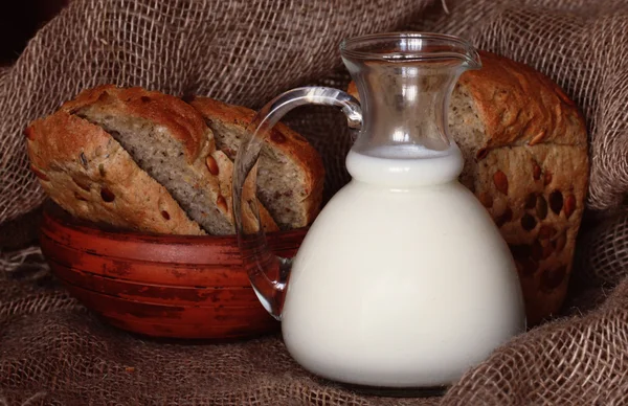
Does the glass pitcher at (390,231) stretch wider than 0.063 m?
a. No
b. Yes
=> b. Yes
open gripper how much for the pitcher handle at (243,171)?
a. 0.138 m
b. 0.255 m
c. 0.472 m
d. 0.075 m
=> d. 0.075 m
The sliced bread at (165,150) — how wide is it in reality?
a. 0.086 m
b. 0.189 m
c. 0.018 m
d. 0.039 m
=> a. 0.086 m
